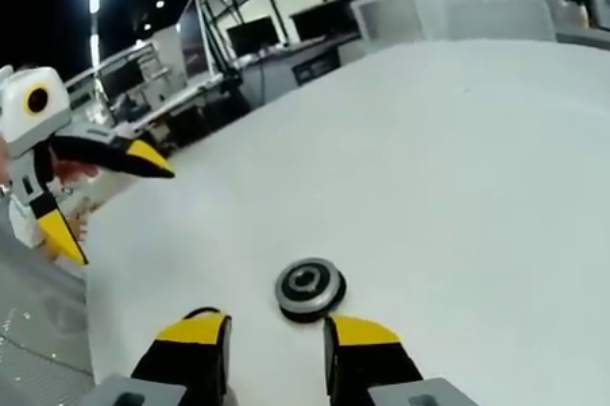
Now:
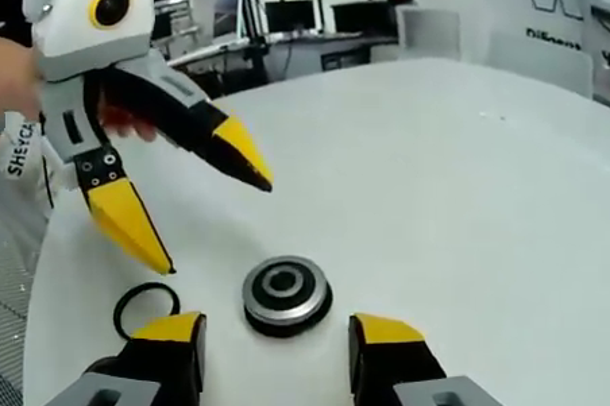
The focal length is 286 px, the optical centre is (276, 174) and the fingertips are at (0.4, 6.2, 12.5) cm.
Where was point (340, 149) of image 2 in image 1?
[330, 159]
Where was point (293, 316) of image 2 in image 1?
[317, 304]
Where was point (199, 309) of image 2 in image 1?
[226, 312]
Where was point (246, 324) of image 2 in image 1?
[281, 316]
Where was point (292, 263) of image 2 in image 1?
[310, 264]
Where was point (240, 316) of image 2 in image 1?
[276, 311]
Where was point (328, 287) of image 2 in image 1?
[341, 276]
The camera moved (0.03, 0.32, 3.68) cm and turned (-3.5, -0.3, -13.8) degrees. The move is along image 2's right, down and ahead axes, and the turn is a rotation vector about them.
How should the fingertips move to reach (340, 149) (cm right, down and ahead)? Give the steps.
Same point in image 1: (330, 159)
Lens distortion: small
Without the rotation = (330, 159) rotated by (3.5, 0.3, 13.8) degrees = (336, 155)
Shift in y = 155 - 149 = 6 px, too small to triangulate
Depth ≈ 29.8 cm
Right of the camera ≈ 6.8 cm
Down from the camera ≈ -2.7 cm
From the fingertips = (right, down, depth) - fingertips = (6.8, -2.7, 29.8) - (0.4, 6.2, 12.5) = (6.4, -8.9, 17.3) cm
Would the fingertips close on that exact spot? no
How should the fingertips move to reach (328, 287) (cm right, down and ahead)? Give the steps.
Same point in image 1: (341, 276)
Lens distortion: small
Without the rotation = (341, 276) rotated by (3.5, 0.3, 13.8) degrees = (318, 269)
Shift in y = 269 - 287 = -18 px
Pixels from centre = 269 - 174 = 95 px
Depth = (focal length · move down - pixels from centre · move ahead) / shift = (286 · 0.32 - 95 · 3.68) / (-18) = (91.52 - 349.6) / (-18) = -258.08 / (-18) = 14.3 cm
Right of the camera ≈ 2.8 cm
Down from the camera ≈ 6.1 cm
From the fingertips = (right, down, depth) - fingertips = (2.8, 6.1, 14.3) - (0.4, 6.2, 12.5) = (2.4, -0.1, 1.8) cm
Would the fingertips close on that exact spot? no
